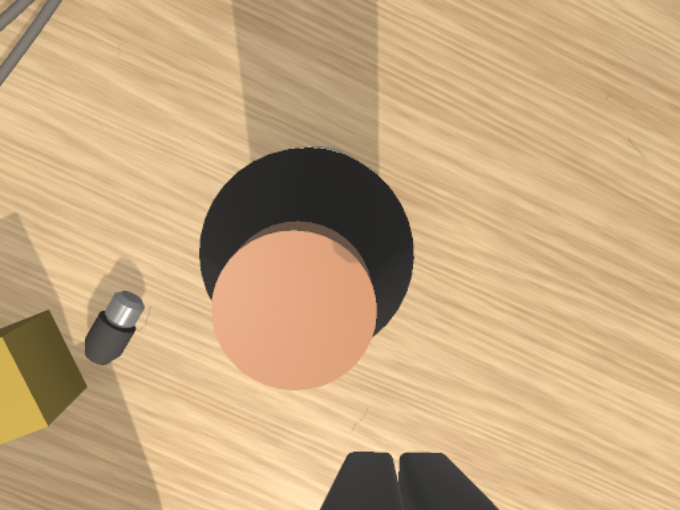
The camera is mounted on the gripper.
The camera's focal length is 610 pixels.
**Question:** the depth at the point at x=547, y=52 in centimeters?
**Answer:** 27.9 centimeters

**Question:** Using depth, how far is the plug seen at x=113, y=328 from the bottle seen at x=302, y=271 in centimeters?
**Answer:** 19.9 centimeters

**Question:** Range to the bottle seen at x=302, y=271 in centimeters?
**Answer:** 11.0 centimeters

